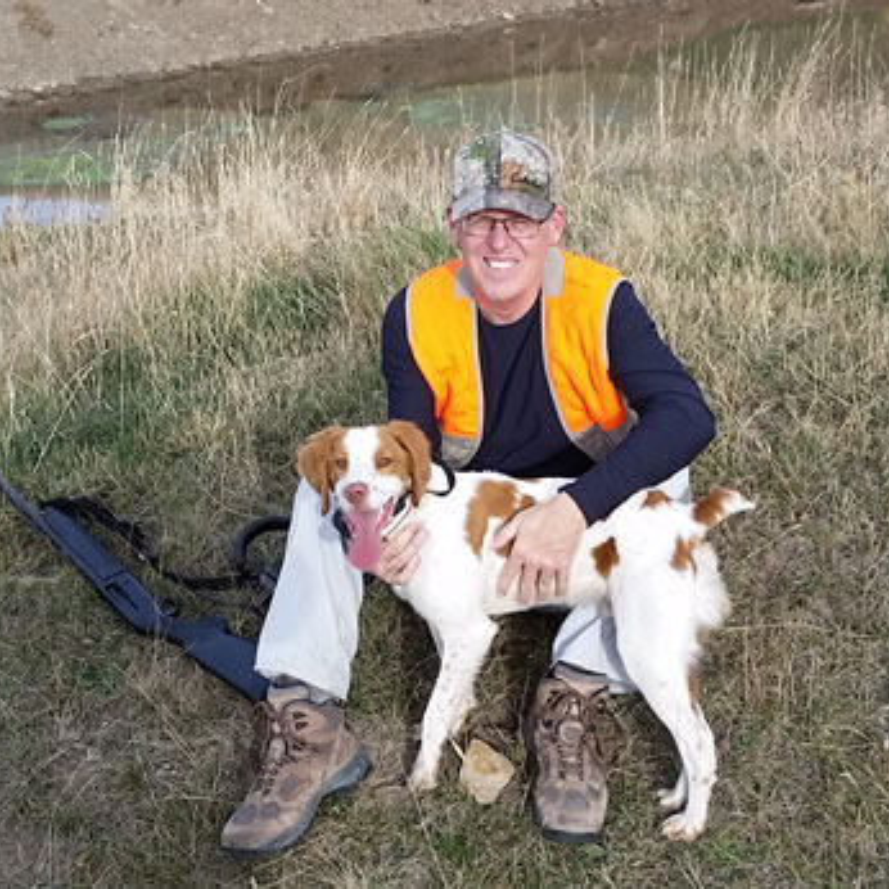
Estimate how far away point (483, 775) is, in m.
2.92
